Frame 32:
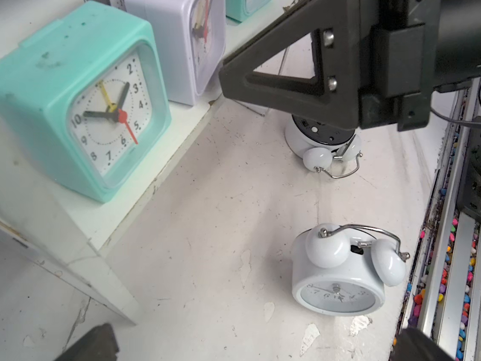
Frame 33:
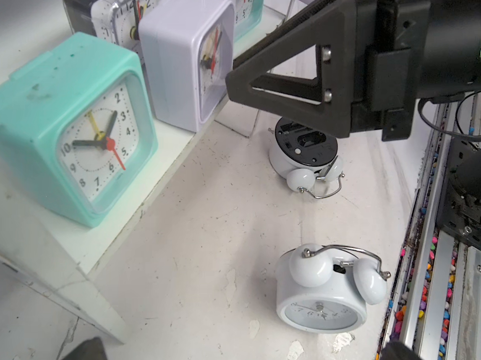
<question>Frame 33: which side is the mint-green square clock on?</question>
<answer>Left.</answer>
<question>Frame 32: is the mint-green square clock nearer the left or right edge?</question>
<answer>Left.</answer>
